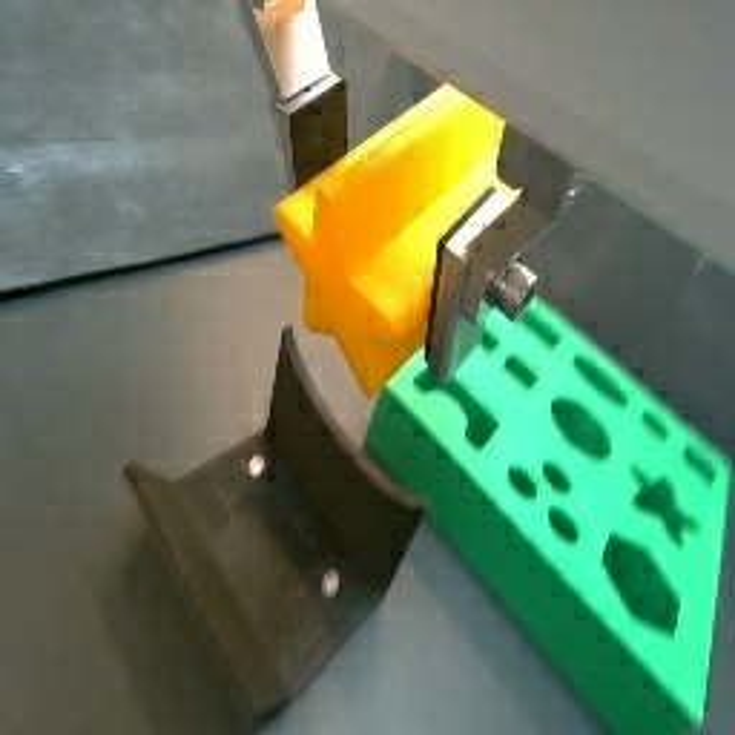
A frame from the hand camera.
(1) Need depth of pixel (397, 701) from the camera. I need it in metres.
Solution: 0.245 m.
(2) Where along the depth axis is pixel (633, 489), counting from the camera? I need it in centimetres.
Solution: 33.1 cm.
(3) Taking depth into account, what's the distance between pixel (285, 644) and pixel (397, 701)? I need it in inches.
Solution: 2.6 in.
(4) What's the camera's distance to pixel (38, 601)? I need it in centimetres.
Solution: 22.2 cm.
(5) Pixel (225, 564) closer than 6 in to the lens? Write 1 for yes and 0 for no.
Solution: 0
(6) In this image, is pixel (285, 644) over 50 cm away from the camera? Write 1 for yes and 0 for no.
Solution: 0
